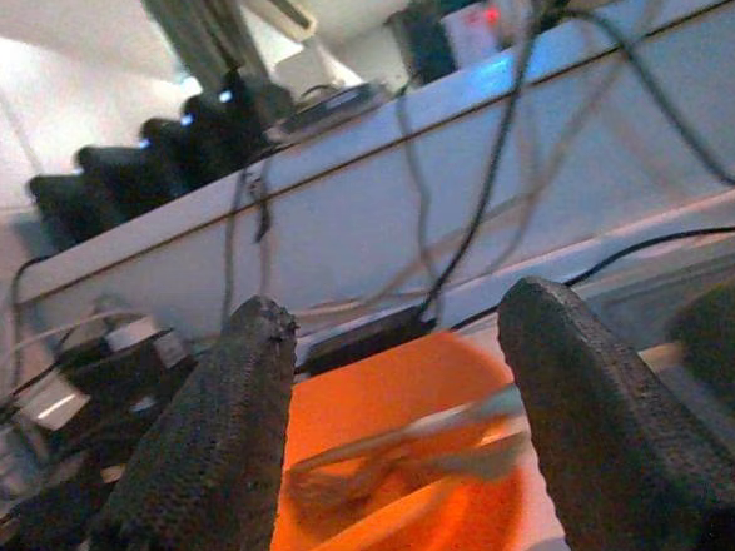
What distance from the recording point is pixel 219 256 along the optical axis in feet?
1.857

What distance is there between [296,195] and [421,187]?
0.132 m

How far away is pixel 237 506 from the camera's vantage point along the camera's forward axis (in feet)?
0.215

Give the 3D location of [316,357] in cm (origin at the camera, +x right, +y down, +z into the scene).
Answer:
(-5.2, 8.3, 51.2)

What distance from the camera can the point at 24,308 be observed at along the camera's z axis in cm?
62.1

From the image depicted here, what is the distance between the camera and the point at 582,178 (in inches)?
18.72

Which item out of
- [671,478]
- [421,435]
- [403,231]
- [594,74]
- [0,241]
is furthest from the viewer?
[0,241]

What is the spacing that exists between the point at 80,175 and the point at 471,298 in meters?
0.482

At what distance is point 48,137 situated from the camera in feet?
2.491

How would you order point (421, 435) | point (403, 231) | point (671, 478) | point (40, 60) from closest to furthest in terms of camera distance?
point (671, 478)
point (421, 435)
point (403, 231)
point (40, 60)

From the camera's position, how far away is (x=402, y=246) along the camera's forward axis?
0.521 meters

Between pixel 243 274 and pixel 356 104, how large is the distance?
0.224 meters

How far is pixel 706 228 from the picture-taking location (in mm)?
469

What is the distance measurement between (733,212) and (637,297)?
0.454ft

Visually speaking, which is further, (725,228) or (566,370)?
(725,228)

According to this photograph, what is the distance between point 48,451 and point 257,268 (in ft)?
0.929

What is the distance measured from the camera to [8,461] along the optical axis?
533 mm

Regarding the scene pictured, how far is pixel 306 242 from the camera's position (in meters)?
0.539

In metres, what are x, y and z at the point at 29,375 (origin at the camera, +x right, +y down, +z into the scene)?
(-0.388, 0.114, 0.574)

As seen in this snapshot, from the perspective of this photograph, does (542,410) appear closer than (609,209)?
Yes

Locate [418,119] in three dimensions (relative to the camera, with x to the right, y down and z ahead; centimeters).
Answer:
(4.8, -14.7, 48.3)

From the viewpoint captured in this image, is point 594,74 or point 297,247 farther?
point 297,247

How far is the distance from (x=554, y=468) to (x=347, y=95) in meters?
0.421
